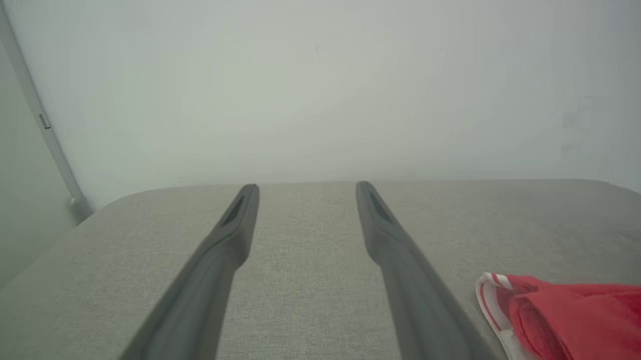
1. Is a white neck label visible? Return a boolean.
false
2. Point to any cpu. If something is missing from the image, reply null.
null
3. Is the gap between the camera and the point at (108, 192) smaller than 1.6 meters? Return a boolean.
true
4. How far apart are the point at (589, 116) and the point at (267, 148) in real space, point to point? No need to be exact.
0.90 meters
